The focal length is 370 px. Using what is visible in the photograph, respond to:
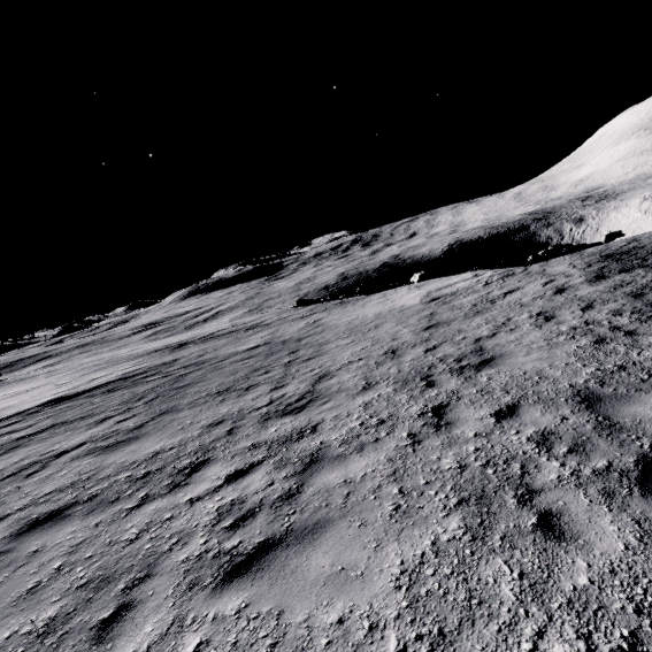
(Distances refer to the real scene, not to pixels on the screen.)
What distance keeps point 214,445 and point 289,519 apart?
3.19 meters

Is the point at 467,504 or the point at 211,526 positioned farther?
the point at 211,526

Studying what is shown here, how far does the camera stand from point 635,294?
9126mm

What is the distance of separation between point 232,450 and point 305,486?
223 cm

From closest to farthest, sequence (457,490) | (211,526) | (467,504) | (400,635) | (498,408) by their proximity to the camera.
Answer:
(400,635) < (467,504) < (457,490) < (211,526) < (498,408)

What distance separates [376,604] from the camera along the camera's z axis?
9.54ft

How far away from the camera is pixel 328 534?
3.84 meters

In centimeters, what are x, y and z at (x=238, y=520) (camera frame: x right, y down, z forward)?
(-105, 237, 446)

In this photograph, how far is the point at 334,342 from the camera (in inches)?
530

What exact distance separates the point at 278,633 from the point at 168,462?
449 cm

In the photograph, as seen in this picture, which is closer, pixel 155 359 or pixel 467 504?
pixel 467 504

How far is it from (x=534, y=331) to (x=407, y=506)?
21.8 feet

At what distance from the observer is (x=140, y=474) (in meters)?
6.44

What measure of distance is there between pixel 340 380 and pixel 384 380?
3.95 ft

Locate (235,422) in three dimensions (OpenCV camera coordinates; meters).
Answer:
(-1.93, 2.08, 7.89)

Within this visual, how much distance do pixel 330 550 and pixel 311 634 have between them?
33.0 inches

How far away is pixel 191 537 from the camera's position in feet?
14.3

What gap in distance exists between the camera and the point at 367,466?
4916 millimetres

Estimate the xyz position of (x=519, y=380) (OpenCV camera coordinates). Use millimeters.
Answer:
(3444, 978, 6412)

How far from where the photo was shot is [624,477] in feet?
11.8

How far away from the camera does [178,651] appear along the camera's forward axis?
294 cm

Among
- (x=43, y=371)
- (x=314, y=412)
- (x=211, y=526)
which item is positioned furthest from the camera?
(x=43, y=371)

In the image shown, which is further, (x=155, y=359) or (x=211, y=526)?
(x=155, y=359)
